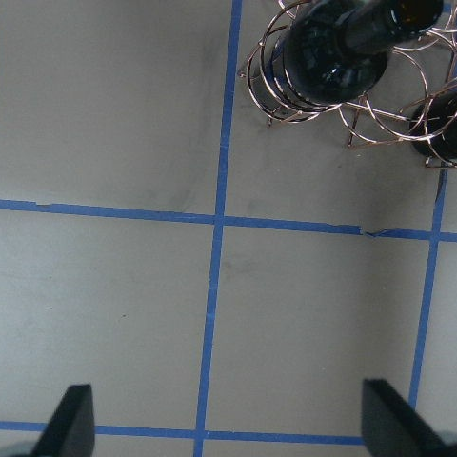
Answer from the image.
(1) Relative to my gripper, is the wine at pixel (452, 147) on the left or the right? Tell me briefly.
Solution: Hmm, right.
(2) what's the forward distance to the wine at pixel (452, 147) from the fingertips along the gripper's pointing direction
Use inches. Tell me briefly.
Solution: 9.6 inches more.
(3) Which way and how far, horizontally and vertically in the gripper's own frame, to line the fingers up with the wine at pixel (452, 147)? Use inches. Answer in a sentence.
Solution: Move the gripper 8.7 inches right and 4.3 inches up.
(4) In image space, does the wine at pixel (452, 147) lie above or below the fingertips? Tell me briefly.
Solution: In the photo, the wine at pixel (452, 147) is above the fingertips.
